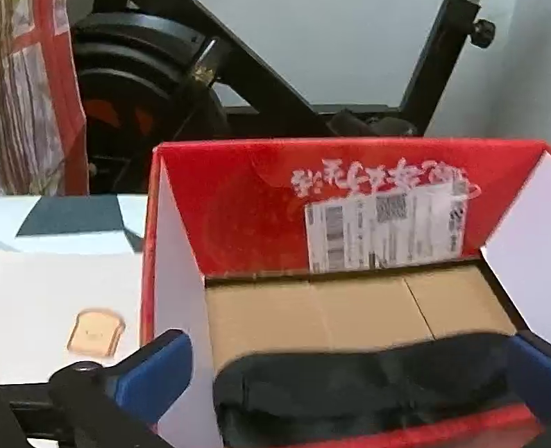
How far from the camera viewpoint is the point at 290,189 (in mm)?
366

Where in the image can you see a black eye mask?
(365, 385)

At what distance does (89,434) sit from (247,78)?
34.29 inches

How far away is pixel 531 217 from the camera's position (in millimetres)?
384

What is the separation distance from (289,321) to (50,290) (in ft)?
0.661

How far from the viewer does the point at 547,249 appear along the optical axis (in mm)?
361

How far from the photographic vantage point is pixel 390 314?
392 mm

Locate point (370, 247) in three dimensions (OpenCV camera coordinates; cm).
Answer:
(7.5, 1.9, 40.6)

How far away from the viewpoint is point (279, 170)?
0.357 m

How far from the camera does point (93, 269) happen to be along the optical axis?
42.8 centimetres

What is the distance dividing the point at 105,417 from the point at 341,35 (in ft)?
3.740

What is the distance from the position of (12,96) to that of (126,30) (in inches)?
11.80

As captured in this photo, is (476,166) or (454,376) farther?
(476,166)

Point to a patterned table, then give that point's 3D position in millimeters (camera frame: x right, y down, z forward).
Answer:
(11,301), at (-221, 64, 389)

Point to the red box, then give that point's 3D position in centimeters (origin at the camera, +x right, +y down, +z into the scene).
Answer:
[344, 190], at (5.0, -2.4, 37.3)

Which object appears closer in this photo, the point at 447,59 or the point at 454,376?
the point at 454,376

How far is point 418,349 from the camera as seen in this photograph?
1.149ft

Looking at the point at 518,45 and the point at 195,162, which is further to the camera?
the point at 518,45

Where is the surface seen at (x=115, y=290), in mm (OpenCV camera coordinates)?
(-132, 54, 409)

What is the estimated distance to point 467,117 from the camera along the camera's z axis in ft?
4.097
